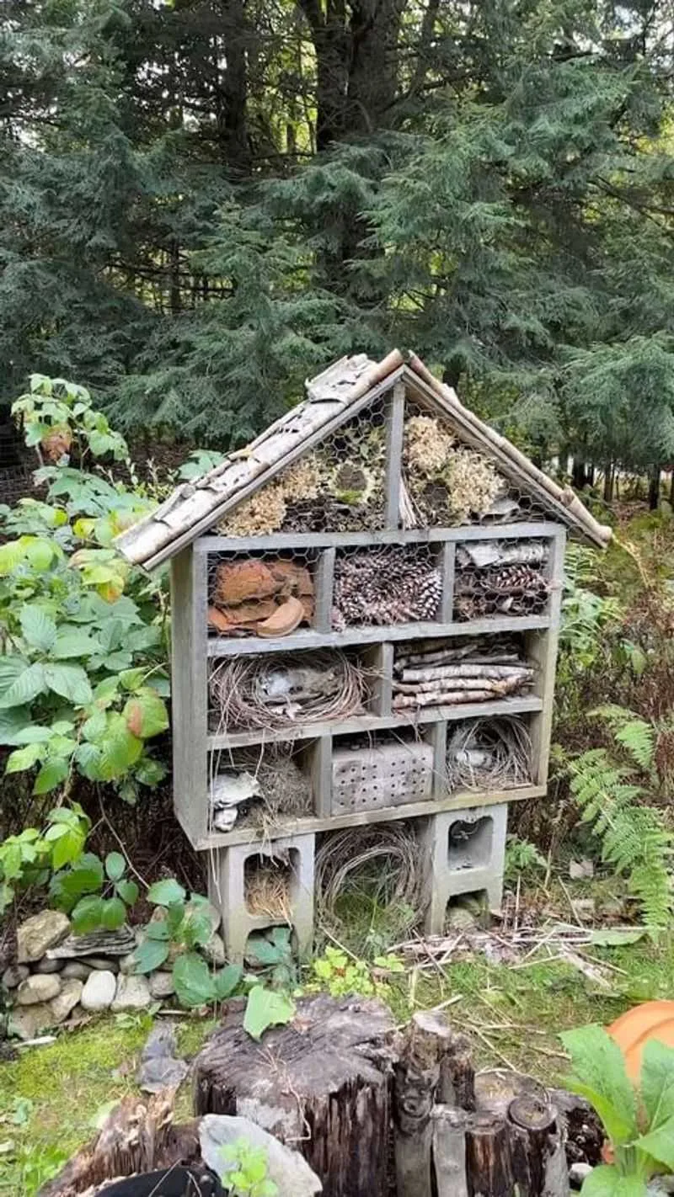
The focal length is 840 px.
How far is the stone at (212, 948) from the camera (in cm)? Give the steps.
Endpoints: (208, 937), (224, 965)
Actual span ≈ 9.7 cm
Apparent span = √((224 − 208)² + (965 − 937)²) = 32 px
Distance from the camera = focal length × actual span ÷ apparent span = 840 × 9.7 ÷ 32 = 254.6 cm
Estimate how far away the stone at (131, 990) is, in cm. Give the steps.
Endpoints: (112, 1002), (152, 1002)
Actual span ≈ 12.0 cm
Apparent span = 152 − 112 = 40 px
Distance from the camera = focal length × actual span ÷ apparent span = 840 × 12.0 ÷ 40 = 252.0 cm
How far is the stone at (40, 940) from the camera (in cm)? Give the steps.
Endpoints: (17, 961), (67, 918)
Actual span ≈ 19.8 cm
Apparent span = √((67 − 17)² + (961 − 918)²) = 66 px
Distance from the camera = focal length × actual span ÷ apparent span = 840 × 19.8 ÷ 66 = 252.0 cm
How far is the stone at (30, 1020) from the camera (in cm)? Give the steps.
Endpoints: (7, 1023), (53, 1023)
Actual span ≈ 13.1 cm
Apparent span = 53 − 7 = 46 px
Distance from the camera = focal length × actual span ÷ apparent span = 840 × 13.1 ÷ 46 = 239.2 cm
